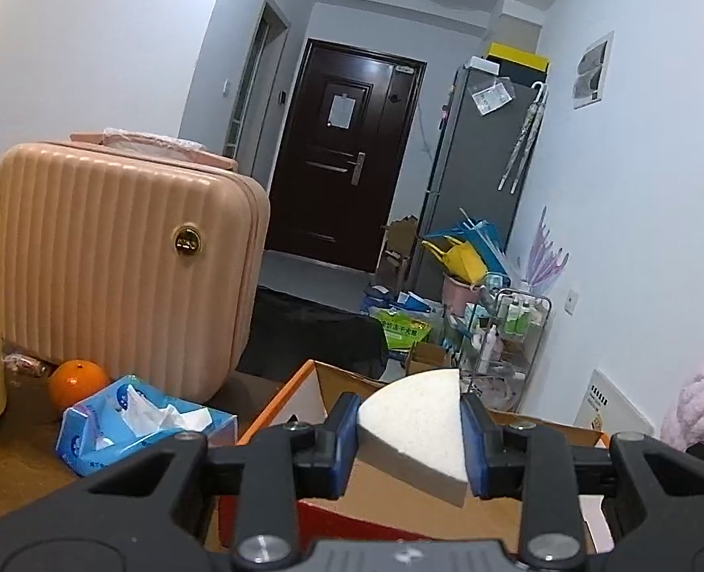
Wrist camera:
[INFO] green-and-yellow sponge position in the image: Not visible.
[INFO] blue tissue pack (x, y): (142,424)
[INFO] white wedge-shaped sponge position in the image: (414,437)
[INFO] farther one between the open cardboard box at (308,401) and the point at (440,420): open cardboard box at (308,401)
